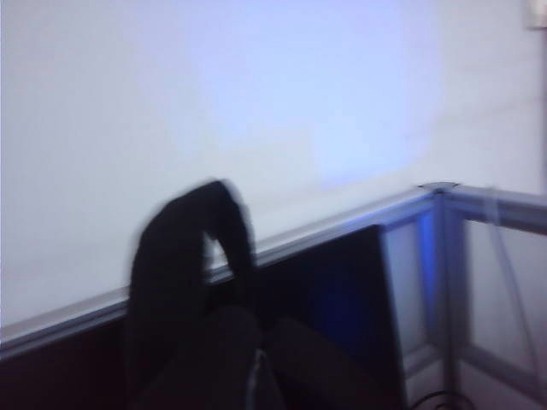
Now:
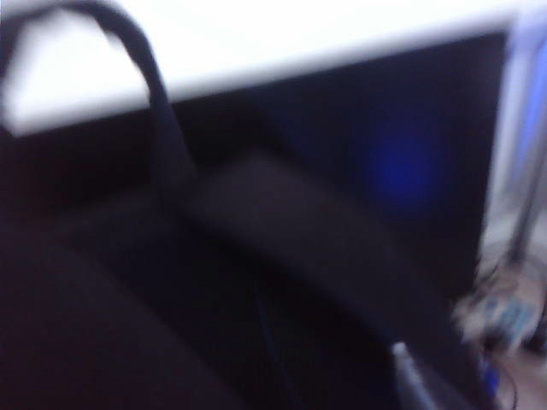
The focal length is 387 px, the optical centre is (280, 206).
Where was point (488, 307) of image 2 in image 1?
out of view
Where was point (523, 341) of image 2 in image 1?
out of view
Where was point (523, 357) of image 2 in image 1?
out of view
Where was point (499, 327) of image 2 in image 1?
out of view
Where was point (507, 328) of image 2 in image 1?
out of view
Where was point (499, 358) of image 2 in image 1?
out of view
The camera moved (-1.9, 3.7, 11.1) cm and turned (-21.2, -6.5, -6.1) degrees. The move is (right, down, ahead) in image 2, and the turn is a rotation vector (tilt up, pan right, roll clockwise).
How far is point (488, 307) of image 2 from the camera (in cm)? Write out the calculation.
Match in image 1: out of view, so can't triangulate
Depth ≈ 59.6 cm
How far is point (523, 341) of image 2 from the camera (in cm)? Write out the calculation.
Match in image 1: out of view, so can't triangulate
Depth ≈ 54.5 cm
